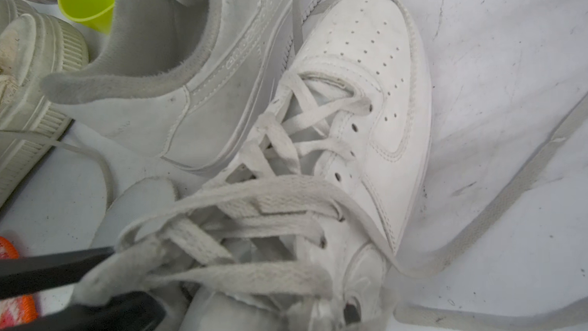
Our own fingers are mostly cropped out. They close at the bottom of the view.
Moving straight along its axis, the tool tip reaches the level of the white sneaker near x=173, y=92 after 7 centimeters.
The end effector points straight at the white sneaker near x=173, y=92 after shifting 8 centimeters left and 6 centimeters up.
